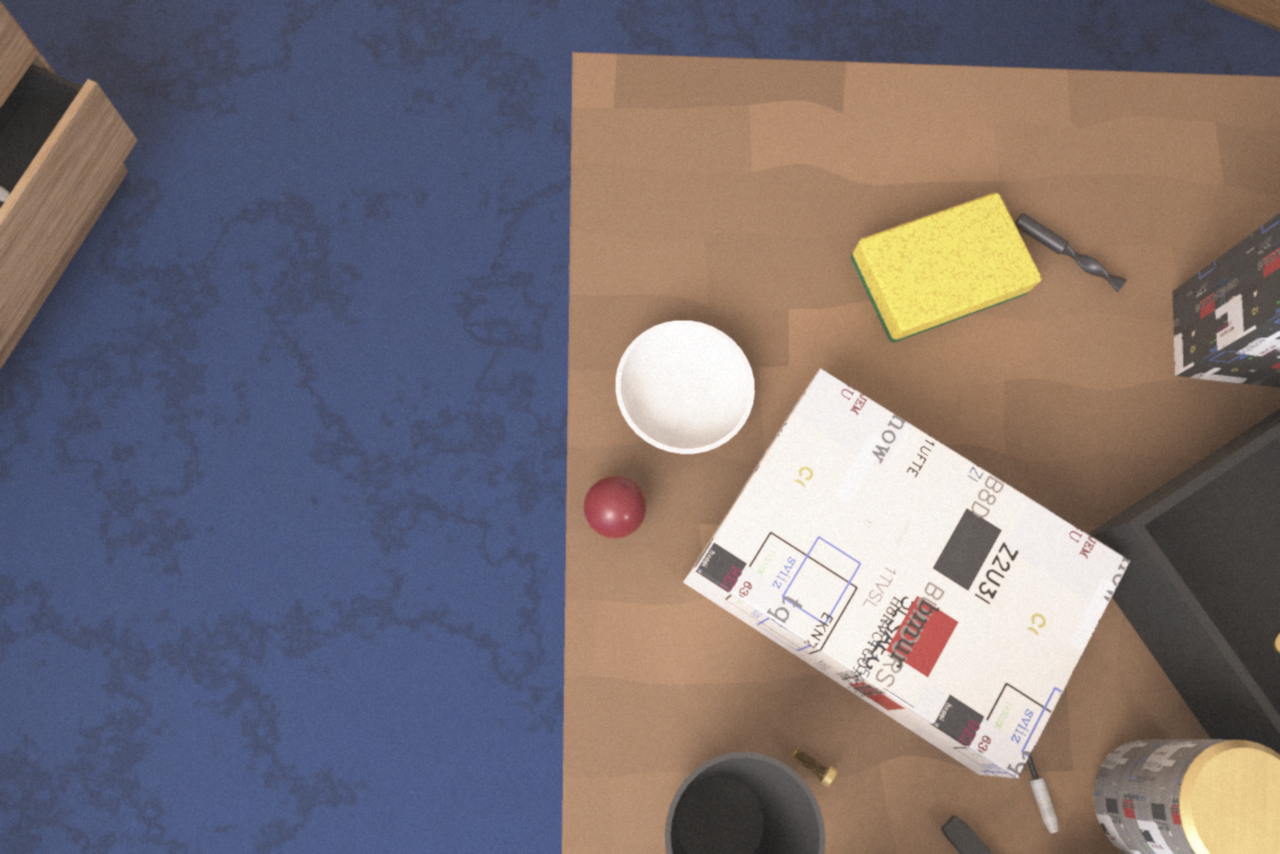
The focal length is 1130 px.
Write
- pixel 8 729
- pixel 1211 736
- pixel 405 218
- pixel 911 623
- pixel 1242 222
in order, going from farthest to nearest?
pixel 405 218
pixel 8 729
pixel 1242 222
pixel 1211 736
pixel 911 623

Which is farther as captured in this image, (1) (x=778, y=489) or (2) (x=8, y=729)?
(2) (x=8, y=729)

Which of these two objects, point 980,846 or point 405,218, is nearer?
point 980,846

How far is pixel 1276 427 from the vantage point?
69.4 centimetres

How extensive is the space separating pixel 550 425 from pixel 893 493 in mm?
989

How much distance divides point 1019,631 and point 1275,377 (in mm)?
279

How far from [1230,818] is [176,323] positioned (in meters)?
1.469

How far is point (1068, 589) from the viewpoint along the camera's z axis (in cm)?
66.9

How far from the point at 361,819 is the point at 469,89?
1.083 m

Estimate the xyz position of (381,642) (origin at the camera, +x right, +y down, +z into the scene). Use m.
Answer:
(-0.351, 0.292, 1.528)

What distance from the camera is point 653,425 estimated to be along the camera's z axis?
2.427 feet

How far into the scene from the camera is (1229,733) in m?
0.692

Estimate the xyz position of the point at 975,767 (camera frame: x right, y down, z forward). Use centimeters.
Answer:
(20.4, 20.7, 68.6)

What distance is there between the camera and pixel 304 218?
1.685m

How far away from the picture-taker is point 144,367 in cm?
160.8

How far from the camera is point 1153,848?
2.096 ft

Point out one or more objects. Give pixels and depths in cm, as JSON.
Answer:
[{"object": "plug", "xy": [1043, 799], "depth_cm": 69.1}, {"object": "sponge", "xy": [944, 267], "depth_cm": 76.1}]

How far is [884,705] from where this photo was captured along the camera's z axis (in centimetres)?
68.4
